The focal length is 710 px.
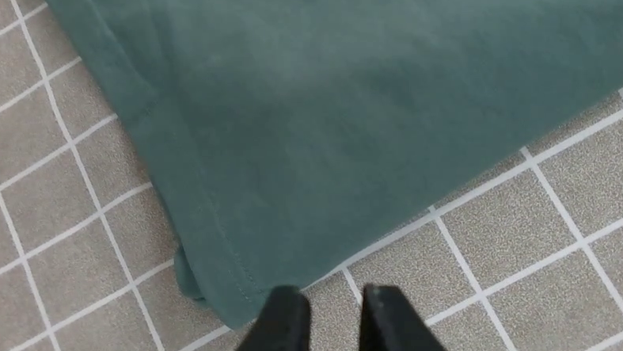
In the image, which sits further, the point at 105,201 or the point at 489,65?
the point at 105,201

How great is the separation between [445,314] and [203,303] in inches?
4.30

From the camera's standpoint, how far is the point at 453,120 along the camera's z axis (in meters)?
0.308

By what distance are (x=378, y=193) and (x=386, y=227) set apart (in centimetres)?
1.5

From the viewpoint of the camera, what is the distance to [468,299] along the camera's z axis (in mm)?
309

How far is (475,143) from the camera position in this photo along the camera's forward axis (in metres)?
0.305

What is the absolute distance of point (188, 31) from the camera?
1.176 feet

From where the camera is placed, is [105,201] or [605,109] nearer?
[605,109]

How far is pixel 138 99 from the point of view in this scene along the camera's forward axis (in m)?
0.352

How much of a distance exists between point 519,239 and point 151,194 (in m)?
0.173

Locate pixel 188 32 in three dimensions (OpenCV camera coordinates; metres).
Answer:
(-0.062, -0.072, 0.358)

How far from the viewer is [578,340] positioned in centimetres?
29.6

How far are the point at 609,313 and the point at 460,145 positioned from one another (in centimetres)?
9.2

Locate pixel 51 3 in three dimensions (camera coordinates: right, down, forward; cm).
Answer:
(-13.5, -8.9, 37.2)

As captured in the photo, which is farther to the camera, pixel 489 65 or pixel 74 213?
pixel 74 213

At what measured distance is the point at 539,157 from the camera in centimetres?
31.1

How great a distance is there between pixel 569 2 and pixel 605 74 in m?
0.035

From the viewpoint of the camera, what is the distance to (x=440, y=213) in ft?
1.040

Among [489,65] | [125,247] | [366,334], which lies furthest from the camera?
[125,247]

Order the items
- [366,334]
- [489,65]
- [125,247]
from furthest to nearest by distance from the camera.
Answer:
[125,247] > [489,65] > [366,334]

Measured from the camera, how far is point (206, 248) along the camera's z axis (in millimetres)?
311

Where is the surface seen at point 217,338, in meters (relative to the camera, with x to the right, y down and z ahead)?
(-0.043, 0.075, 0.330)

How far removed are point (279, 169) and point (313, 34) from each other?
69 millimetres
